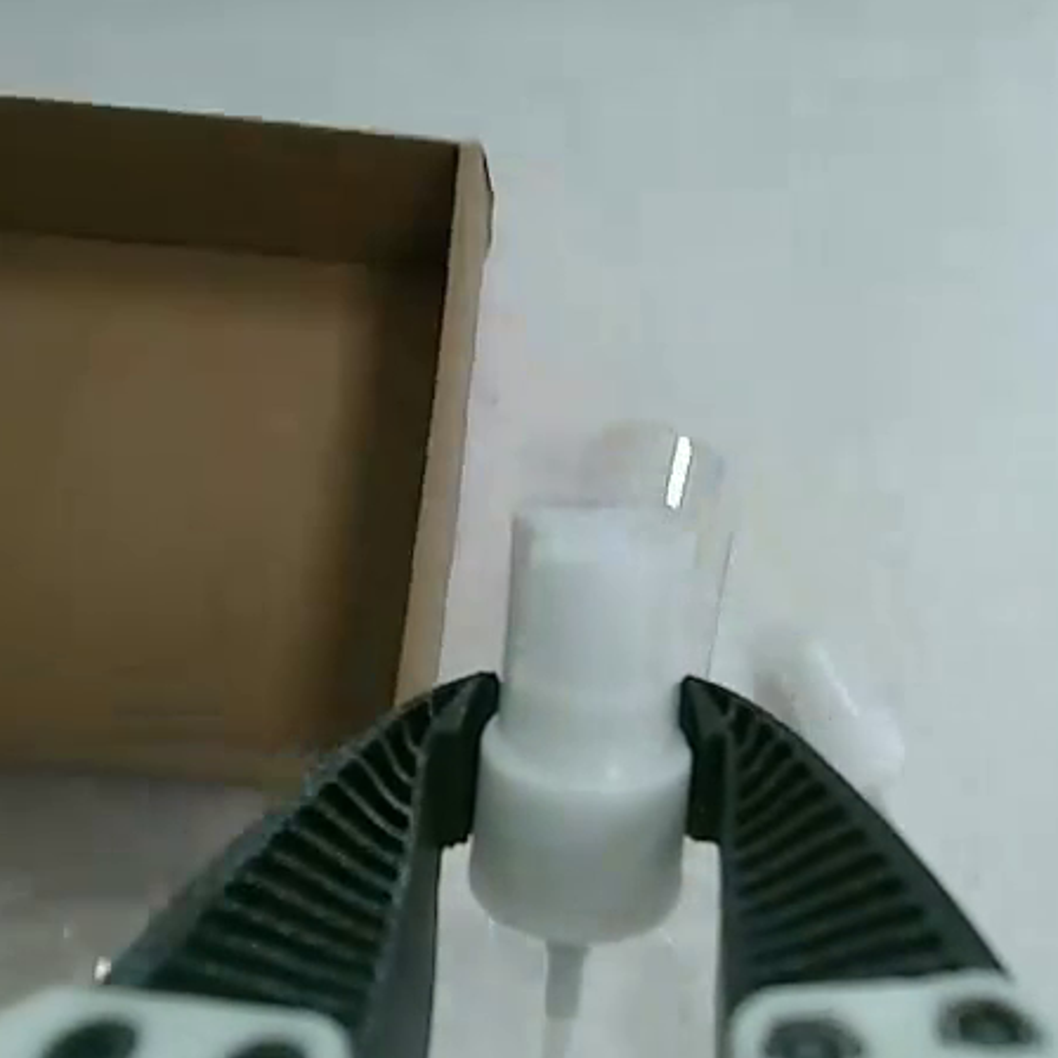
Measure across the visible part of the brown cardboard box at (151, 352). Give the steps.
Actual size ≈ 15.8 cm
Opposite edges: (116, 766), (172, 114)
Apparent size = sqrt((172 - 116)^2 + (766 - 114)^2) = 654 px
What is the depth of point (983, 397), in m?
0.314
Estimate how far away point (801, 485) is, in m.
0.295
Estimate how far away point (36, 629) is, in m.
0.256
